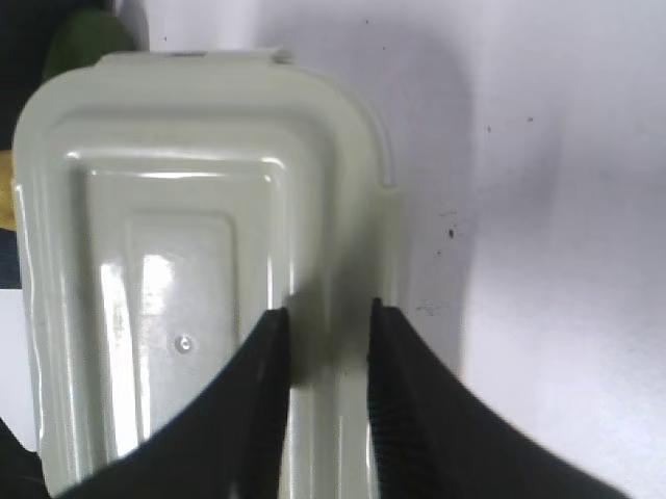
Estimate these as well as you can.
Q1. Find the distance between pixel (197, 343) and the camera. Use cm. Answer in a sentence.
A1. Looking through the camera, pixel (197, 343) is about 13.2 cm away.

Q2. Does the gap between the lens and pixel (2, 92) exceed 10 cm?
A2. Yes.

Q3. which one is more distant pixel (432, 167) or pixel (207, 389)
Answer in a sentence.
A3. Between pixel (432, 167) and pixel (207, 389), the one lying at greater depth is pixel (432, 167).

